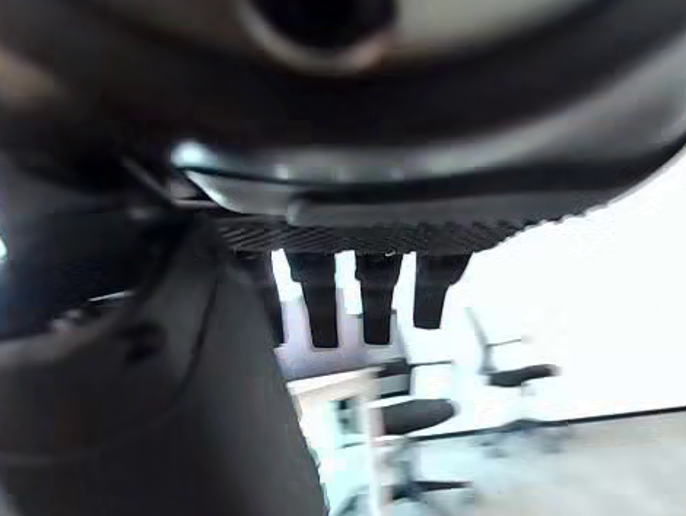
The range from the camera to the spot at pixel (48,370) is 5.5 centimeters.
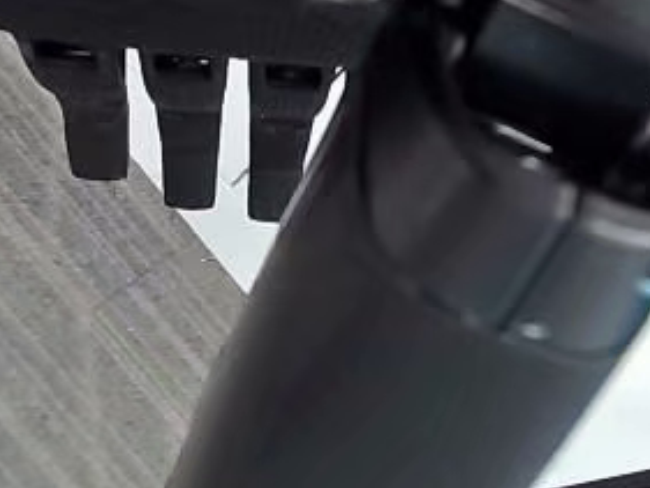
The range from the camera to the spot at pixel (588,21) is 5.2 centimeters.
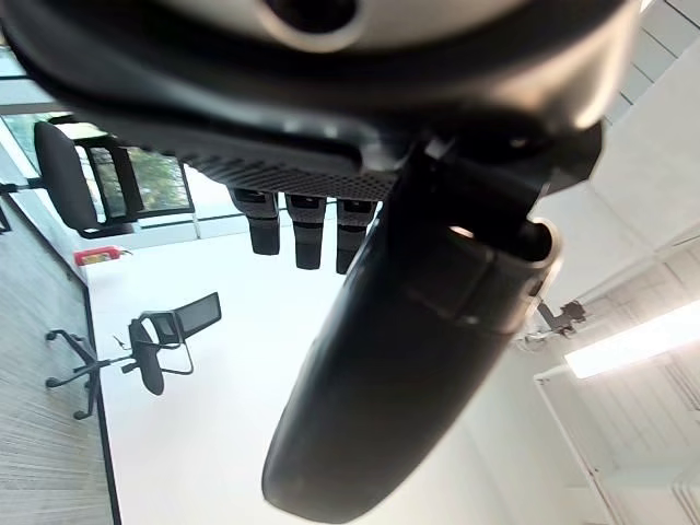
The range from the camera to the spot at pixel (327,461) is 7.7 centimeters.
